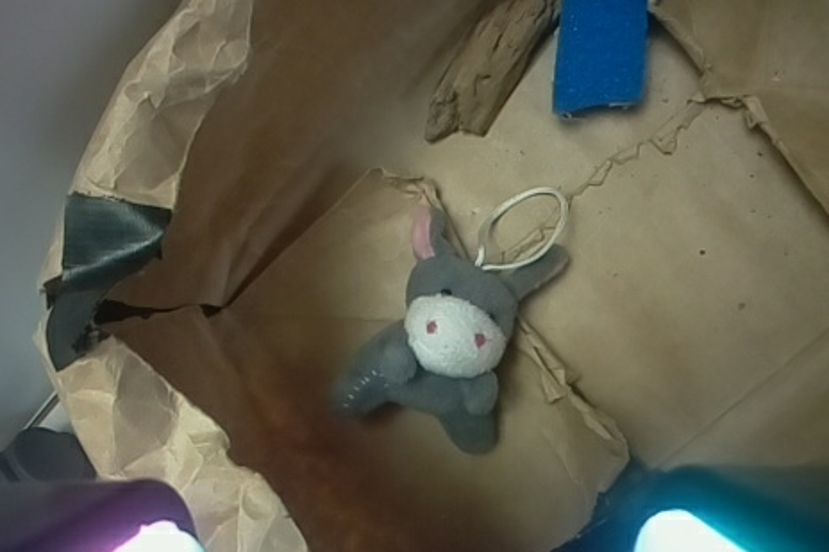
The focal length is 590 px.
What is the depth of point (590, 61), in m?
0.185
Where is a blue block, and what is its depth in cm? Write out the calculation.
Pixel: (601, 0)
Opposite edges: (562, 0), (648, 7)
Size in pixels = √((648 − 562)² + (7 − 0)²) = 86 px
Physical size ≈ 2.7 cm
Distance = focal length × physical size / size in pixels = 590 × 2.7 / 86 = 18.5 cm
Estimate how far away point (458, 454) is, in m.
0.218
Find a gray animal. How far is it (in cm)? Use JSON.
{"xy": [445, 340], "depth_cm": 18.3}
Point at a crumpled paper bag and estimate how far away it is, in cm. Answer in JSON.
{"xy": [177, 147], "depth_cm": 14.9}
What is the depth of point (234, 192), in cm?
20.1
